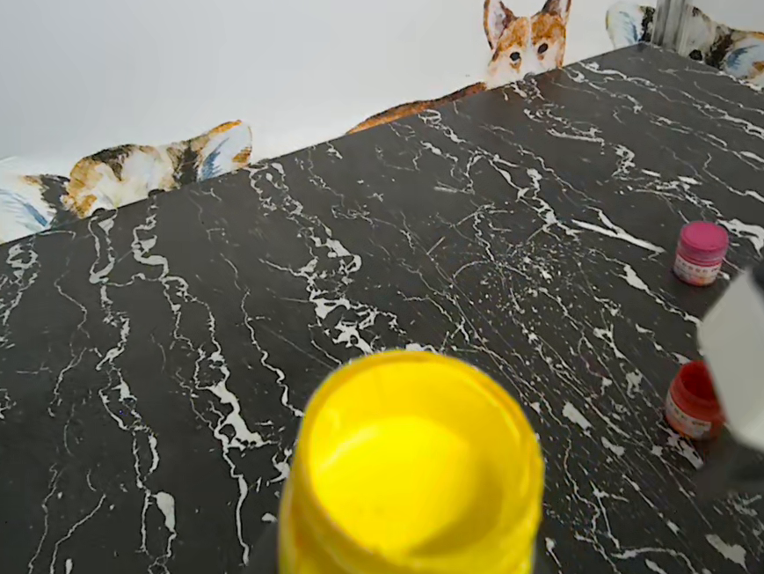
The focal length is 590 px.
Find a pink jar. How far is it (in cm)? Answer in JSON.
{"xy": [705, 240], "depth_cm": 45.3}
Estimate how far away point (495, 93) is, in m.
0.749
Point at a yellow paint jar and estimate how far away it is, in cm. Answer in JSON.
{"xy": [411, 497], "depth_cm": 6.8}
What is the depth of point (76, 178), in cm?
60.3
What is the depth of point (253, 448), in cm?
36.8
